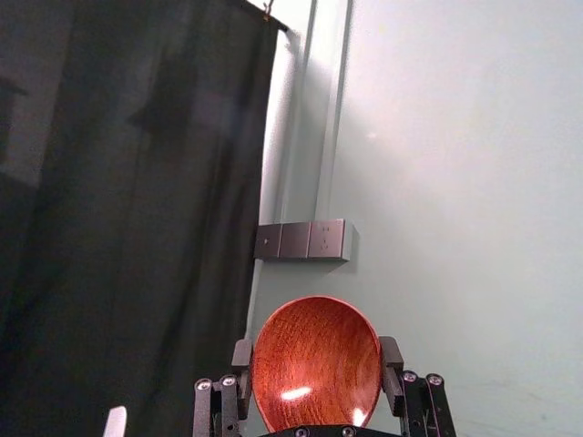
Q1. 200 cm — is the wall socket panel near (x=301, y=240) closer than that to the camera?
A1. Yes

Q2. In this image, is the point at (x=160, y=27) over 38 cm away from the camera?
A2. Yes

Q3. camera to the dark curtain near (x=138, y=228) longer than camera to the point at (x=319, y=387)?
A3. Yes

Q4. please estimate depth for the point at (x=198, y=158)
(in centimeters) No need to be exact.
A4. From where the picture was taken, the point at (x=198, y=158) is about 90 cm away.

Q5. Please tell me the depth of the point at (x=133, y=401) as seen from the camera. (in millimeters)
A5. From the viewpoint of this photo, the point at (x=133, y=401) is 771 mm away.

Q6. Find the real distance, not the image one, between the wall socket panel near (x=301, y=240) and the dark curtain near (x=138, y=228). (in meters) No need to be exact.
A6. From the wall socket panel near (x=301, y=240) to the dark curtain near (x=138, y=228) it is 0.37 m.

